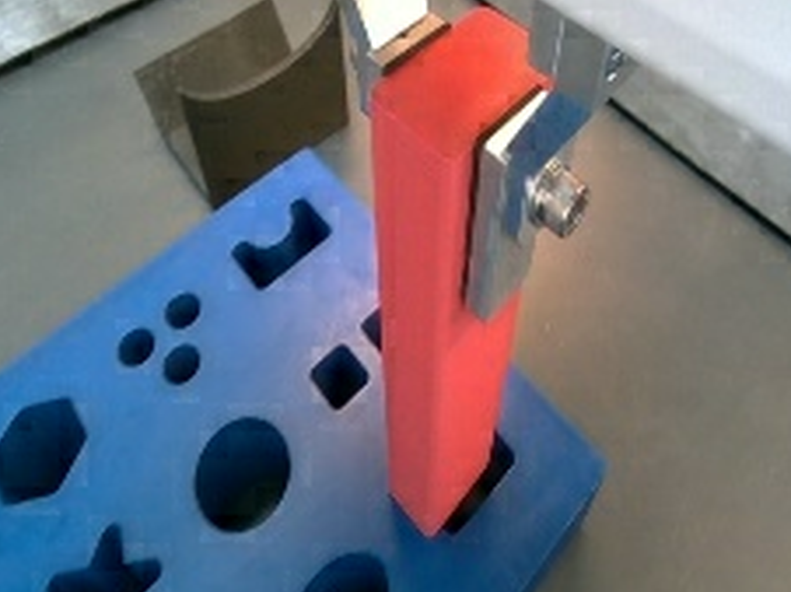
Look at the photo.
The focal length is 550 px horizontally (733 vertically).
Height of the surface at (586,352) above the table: 0.0 inches
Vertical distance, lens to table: 10.7 inches
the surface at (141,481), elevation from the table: 2.0 inches
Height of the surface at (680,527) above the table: 0.0 inches
